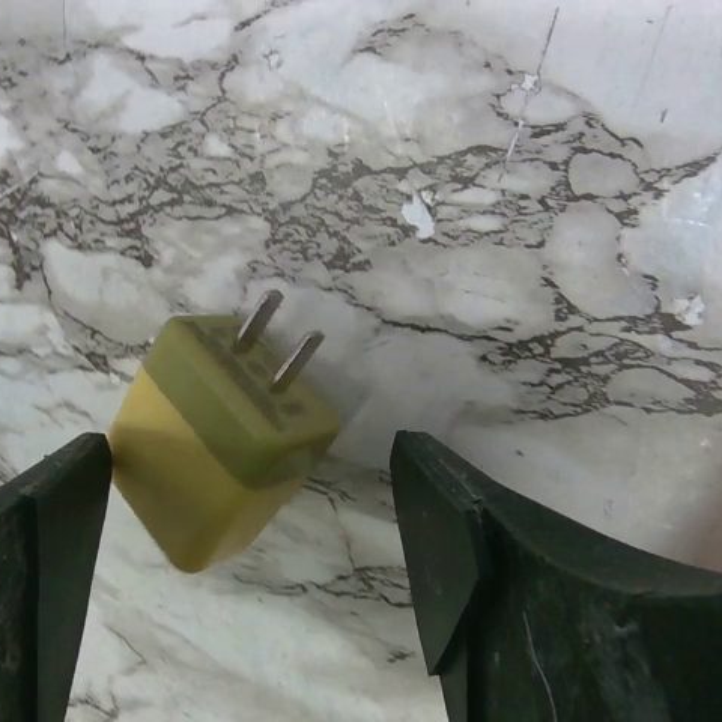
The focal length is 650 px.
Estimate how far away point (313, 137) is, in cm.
14.1
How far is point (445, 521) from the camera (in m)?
0.105
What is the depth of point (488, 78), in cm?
12.7
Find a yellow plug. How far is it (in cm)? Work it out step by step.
Pixel: (227, 427)
Edges: (147, 358), (295, 490)
Size in pixels = √((295 − 147)² + (490 − 358)²) = 198 px
Actual size ≈ 4.3 cm
Distance from the camera = focal length × actual size / size in pixels = 650 × 4.3 / 198 = 14.1 cm
